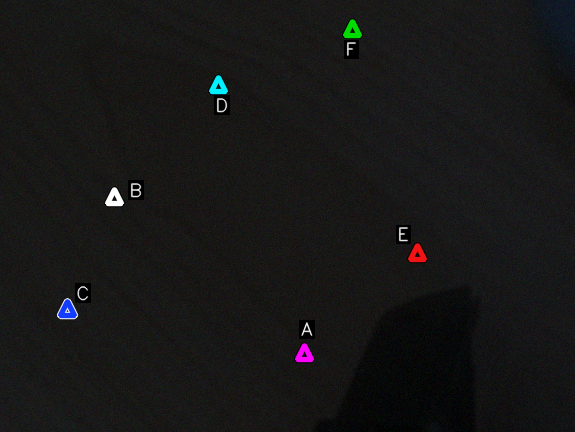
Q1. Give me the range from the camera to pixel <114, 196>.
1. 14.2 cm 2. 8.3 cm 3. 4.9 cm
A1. 1. 14.2 cm

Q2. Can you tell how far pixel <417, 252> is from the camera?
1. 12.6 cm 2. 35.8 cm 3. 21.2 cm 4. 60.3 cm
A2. 1. 12.6 cm

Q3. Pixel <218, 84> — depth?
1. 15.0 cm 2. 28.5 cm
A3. 1. 15.0 cm

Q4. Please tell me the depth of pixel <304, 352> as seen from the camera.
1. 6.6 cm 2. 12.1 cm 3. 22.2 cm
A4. 2. 12.1 cm

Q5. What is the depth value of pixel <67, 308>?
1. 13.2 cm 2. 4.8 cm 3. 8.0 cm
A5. 1. 13.2 cm

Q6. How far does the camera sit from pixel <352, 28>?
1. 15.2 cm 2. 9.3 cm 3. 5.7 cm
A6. 1. 15.2 cm

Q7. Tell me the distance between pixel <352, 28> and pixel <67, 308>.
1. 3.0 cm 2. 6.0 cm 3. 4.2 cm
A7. 2. 6.0 cm

